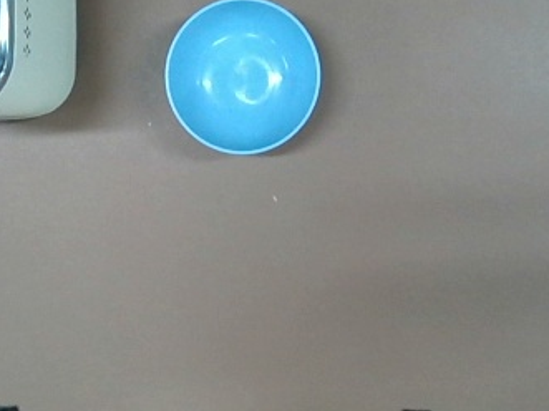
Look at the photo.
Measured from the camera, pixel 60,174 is 24 inches away.
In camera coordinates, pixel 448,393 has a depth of 25 inches.
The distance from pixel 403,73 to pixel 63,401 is 18 inches.
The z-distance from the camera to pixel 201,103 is 23 inches.
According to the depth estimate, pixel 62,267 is 25 inches from the camera.
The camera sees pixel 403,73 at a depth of 24 inches.
